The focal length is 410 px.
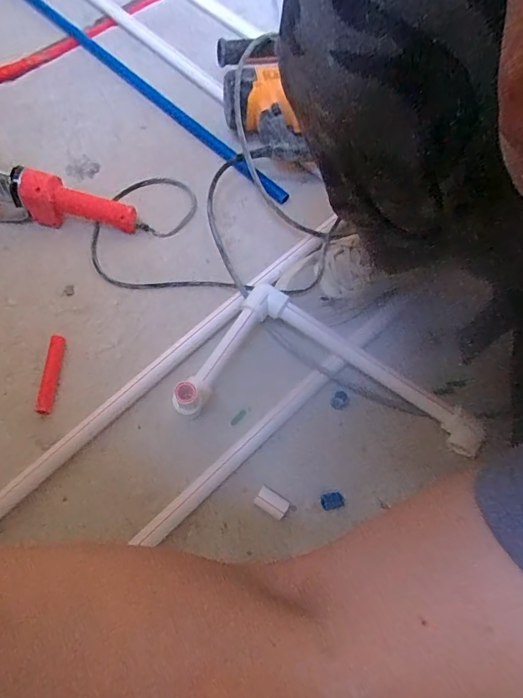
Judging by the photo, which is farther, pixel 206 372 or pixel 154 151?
pixel 154 151

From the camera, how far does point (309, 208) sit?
2.398 ft

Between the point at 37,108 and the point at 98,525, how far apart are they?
2.542 ft

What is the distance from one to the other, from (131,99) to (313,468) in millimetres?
776

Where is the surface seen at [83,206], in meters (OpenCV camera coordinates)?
(-0.278, -0.216, 0.644)

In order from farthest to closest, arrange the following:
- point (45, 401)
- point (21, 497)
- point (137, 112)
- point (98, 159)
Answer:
point (137, 112)
point (98, 159)
point (45, 401)
point (21, 497)

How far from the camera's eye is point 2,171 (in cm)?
60.4

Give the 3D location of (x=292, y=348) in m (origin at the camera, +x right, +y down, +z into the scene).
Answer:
(0.042, 0.005, 0.596)

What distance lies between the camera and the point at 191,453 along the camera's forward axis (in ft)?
1.763

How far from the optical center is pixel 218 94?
84.8 centimetres

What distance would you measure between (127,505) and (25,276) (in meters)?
0.393

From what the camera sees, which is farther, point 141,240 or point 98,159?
point 98,159

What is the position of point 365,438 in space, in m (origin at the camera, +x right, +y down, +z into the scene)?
(0.139, 0.127, 0.568)

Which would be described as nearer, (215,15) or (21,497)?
(21,497)

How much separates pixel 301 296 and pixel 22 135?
598 millimetres

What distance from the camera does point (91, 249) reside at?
0.657m

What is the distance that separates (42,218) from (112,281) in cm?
15.7

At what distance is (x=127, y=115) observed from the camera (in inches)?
32.28

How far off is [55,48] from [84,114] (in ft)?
0.631

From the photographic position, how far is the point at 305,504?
519mm

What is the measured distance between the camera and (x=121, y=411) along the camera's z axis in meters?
0.529

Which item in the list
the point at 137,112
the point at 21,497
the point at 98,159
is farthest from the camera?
the point at 137,112

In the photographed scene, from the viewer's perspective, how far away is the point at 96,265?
649mm
